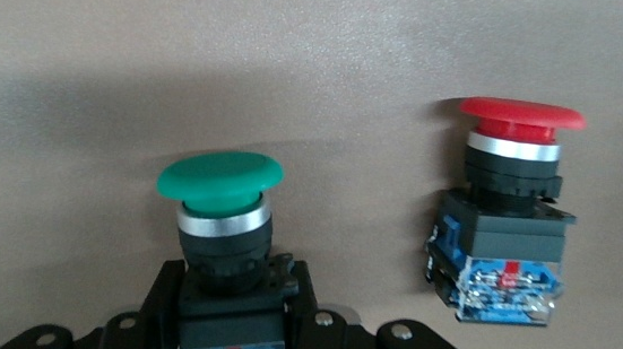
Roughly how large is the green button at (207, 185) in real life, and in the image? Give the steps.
True size ~ 3.7 cm
Endpoints: (159, 191), (281, 178)
Apparent size = sqrt((281 - 159)**2 + (191 - 178)**2) = 123 px
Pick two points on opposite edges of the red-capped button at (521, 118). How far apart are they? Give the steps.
True size ~ 1.3 cm
Endpoints: (519, 141), (524, 102)
Apparent size = sqrt((524 - 519)**2 + (141 - 102)**2) = 39 px
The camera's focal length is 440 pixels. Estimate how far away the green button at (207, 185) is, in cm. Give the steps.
Depth = focal length * true size / apparent size = 440 * 3.7 / 123 = 13.2 cm
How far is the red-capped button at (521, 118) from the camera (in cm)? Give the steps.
Depth = focal length * true size / apparent size = 440 * 1.3 / 39 = 14.7 cm
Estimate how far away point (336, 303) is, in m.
0.175
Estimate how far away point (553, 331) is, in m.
0.183
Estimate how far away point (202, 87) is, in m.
0.162
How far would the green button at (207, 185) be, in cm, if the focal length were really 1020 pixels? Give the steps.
Depth = focal length * true size / apparent size = 1020 * 3.7 / 123 = 30.7 cm
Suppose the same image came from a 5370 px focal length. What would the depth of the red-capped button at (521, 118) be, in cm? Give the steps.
Depth = focal length * true size / apparent size = 5370 * 1.3 / 39 = 179.0 cm
